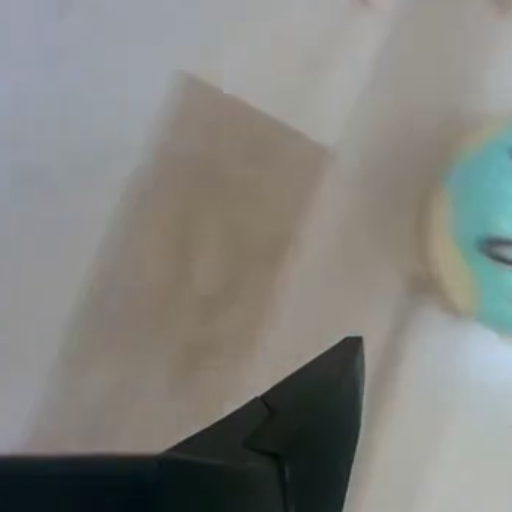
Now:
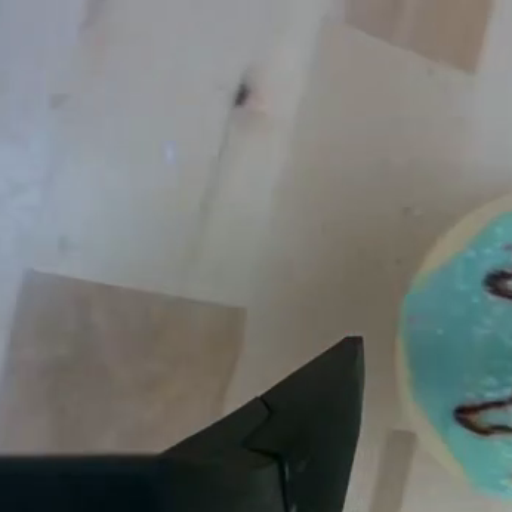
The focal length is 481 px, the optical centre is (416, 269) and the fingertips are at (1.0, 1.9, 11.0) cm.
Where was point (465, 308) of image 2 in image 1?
[501, 168]
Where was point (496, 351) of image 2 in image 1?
out of view
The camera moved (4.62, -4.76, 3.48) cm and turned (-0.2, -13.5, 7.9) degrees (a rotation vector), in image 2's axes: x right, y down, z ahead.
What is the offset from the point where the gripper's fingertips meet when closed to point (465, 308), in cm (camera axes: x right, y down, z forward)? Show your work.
In image 1: (501, 168)
Lens distortion: small
Without the rotation = (501, 168) rotated by (0.2, 13.5, -7.9) degrees = (609, 139)
Shift in y = 139 - 308 = -169 px
Pixels from centre = 139 - 269 = -130 px
Depth = (focal length * move down - pixels from centre * move ahead) / shift = (481 * (-4.76) - (-130) * 3.48) / (-169) = (-2289.56 - (-452.4)) / (-169) = -1837.16 / (-169) = 10.9 cm
Right of the camera = (x - centre x) * depth / focal length = (465 - 416) * 10.9 / 481 = 1.1 cm
Down from the camera = (y - centre y) * depth / focal length = (308 - 269) * 10.9 / 481 = 0.9 cm
Offset = (right, down, depth) - fingertips = (1.1, 0.9, 10.9) - (1.0, 1.9, 11.0) = (0.1, -1.0, -0.1) cm
Between the fingers? yes
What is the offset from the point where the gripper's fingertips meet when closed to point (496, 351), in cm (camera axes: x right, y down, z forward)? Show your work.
In image 1: out of view, so can't triangulate
Estimated depth ≈ 11.1 cm
Right of the camera = (x - centre x) * depth / focal length = (496 - 416) * 11.1 / 481 = 1.8 cm
Down from the camera = (y - centre y) * depth / focal length = (351 - 269) * 11.1 / 481 = 1.9 cm
Offset = (right, down, depth) - fingertips = (1.8, 1.9, 11.1) - (1.0, 1.9, 11.0) = (0.8, 0.0, 0.1) cm
Between the fingers? yes
